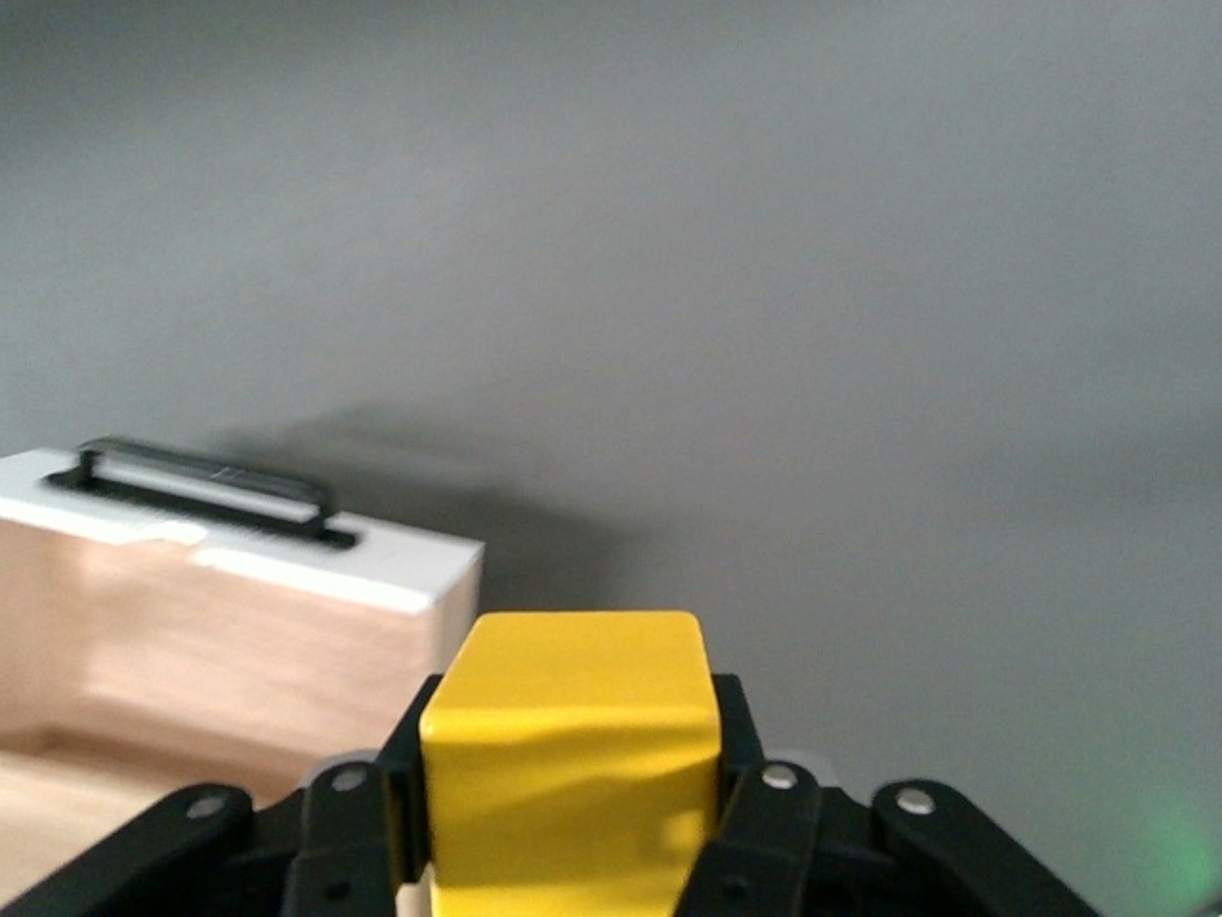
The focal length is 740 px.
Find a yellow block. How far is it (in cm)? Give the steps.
Position in the image: (569, 726)
Edges: (426, 764), (716, 764)
Size in pixels = 716 − 426 = 290 px
True size ≈ 4.9 cm
Depth = focal length × true size / size in pixels = 740 × 4.9 / 290 = 12.5 cm
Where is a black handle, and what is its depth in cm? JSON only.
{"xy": [193, 467], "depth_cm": 49.3}
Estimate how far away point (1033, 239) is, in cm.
45.6
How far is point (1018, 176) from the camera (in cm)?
44.6
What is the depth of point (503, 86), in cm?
47.2
